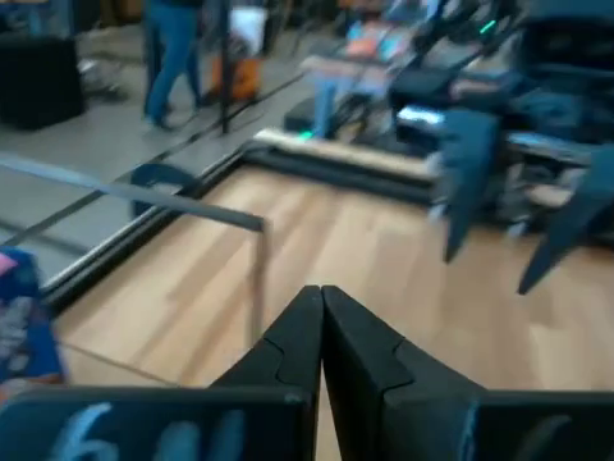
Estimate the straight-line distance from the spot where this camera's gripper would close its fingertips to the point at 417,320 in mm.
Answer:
322

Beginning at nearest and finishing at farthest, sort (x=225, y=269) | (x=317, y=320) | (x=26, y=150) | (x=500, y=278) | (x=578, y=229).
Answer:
(x=317, y=320)
(x=578, y=229)
(x=225, y=269)
(x=500, y=278)
(x=26, y=150)

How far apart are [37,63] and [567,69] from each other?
3.42 m

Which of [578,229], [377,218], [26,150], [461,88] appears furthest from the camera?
[26,150]

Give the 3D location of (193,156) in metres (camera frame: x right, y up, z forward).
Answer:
(-0.777, 0.503, 2.809)

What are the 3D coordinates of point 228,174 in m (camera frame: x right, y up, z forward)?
(-0.121, 0.085, 0.633)

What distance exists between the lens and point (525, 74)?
221 millimetres

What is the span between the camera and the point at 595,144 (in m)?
0.21

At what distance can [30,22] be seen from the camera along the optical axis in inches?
130.86

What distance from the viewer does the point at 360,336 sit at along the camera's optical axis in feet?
0.25

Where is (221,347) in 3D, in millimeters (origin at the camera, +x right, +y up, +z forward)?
(-73, -100, 350)

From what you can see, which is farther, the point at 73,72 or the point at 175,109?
the point at 175,109

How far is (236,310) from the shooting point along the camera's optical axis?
39.0 centimetres

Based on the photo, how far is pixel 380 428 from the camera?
60 millimetres

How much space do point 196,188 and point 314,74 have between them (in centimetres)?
120.3

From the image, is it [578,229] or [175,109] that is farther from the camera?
[175,109]

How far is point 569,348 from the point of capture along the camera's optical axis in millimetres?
397

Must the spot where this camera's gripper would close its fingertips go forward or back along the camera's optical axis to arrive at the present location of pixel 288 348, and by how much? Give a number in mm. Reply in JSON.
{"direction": "back", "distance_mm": 40}

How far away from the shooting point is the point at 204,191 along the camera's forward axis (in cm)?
56.9

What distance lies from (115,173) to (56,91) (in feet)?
3.51

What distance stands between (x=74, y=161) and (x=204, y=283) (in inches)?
101.98

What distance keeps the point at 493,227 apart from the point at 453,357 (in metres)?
0.28

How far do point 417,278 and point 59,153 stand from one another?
2.85m

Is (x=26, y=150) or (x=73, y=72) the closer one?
(x=26, y=150)

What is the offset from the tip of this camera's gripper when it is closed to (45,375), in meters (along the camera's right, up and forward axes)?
(-0.131, -0.050, 0.082)

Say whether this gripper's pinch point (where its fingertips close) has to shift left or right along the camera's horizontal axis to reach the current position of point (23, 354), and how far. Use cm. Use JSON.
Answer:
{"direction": "left", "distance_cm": 13.0}

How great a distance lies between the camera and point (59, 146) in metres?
2.72
